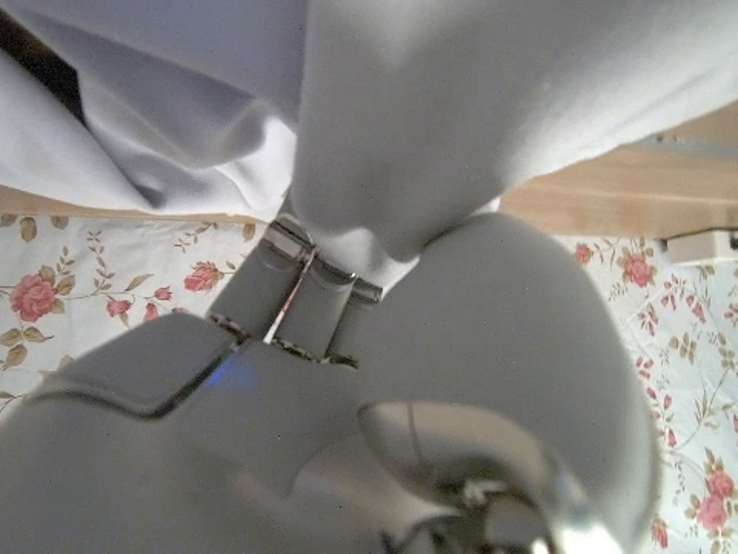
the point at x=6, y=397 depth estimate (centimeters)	37.7
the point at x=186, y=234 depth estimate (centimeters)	44.0
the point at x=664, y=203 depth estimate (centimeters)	43.6
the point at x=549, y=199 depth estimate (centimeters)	40.3
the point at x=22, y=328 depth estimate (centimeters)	38.7
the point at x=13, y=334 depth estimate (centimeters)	38.4
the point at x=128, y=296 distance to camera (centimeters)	41.6
